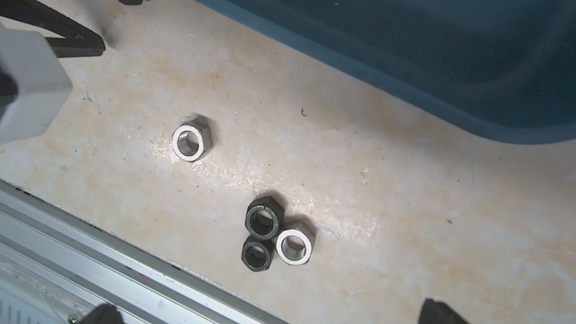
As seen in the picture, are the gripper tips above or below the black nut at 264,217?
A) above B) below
B
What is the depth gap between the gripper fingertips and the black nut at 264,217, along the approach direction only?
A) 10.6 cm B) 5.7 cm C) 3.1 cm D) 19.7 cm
A
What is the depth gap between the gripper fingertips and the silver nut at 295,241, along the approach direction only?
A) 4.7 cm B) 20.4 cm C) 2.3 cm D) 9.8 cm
D
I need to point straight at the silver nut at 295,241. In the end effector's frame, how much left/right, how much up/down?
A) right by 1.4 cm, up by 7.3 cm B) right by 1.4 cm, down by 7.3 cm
B
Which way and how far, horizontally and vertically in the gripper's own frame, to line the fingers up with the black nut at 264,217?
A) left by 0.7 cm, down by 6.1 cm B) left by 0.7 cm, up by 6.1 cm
A
